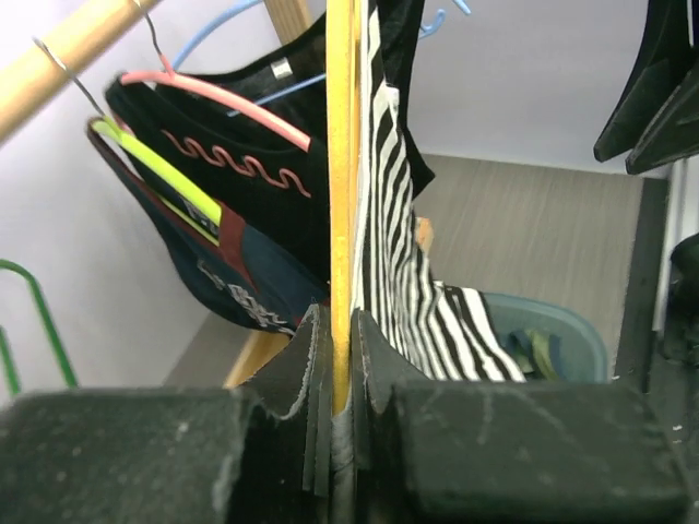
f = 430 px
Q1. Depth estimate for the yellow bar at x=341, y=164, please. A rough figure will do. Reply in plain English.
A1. Roughly 11cm.

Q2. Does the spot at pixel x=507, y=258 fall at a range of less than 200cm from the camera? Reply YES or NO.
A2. YES

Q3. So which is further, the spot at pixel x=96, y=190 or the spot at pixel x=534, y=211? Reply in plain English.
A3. The spot at pixel x=534, y=211.

